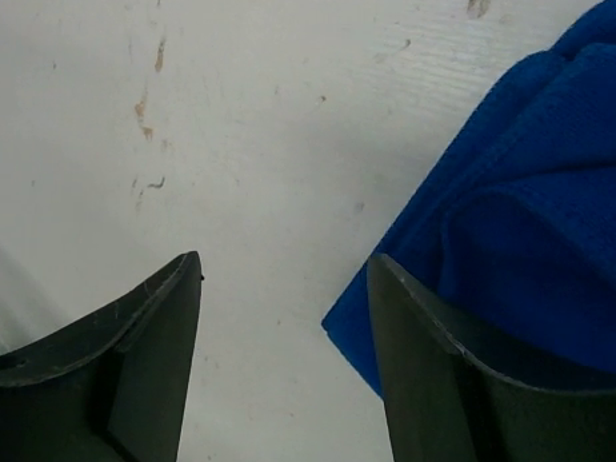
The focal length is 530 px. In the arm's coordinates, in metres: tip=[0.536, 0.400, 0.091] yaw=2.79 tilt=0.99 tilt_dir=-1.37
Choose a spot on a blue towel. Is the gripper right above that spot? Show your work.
Blue towel: at (554, 222)
Where the gripper would land: (390, 239)
Offset right in the image ≈ 0.063 m
Offset up in the image ≈ 0.014 m
Image right, in the arm's axes = (cos(yaw), sin(yaw)) = (cos(2.79), sin(2.79)) = (-0.939, 0.344)
Image up, in the arm's axes = (-sin(yaw), cos(yaw)) = (-0.344, -0.939)
Move = offset right · image right + offset up · image up = 0.063 · (-0.939, 0.344) + 0.014 · (-0.344, -0.939) = (-0.064, 0.009) m
New position = tip + move = (0.536, 0.400) + (-0.064, 0.009) = (0.472, 0.409) m
Length of the move = √((-0.064)² + 0.009²) = 0.065 m
Lined up (within 0.02 m)? 0.065 ≥ 0.02, so no
